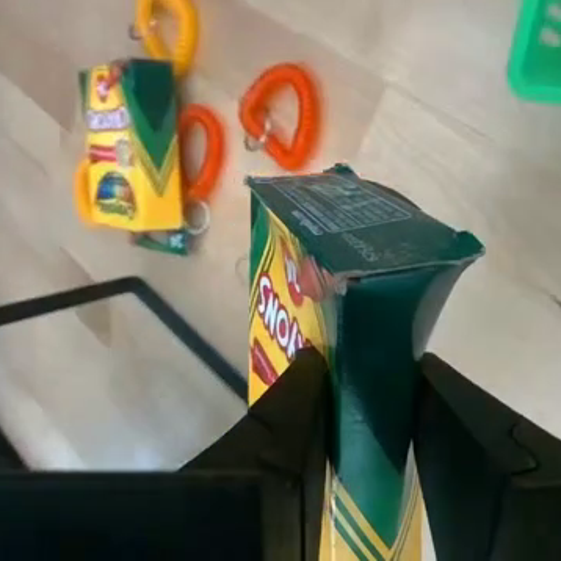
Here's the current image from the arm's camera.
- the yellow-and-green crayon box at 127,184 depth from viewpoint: 30.8 centimetres
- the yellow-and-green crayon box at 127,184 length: 9.7 centimetres
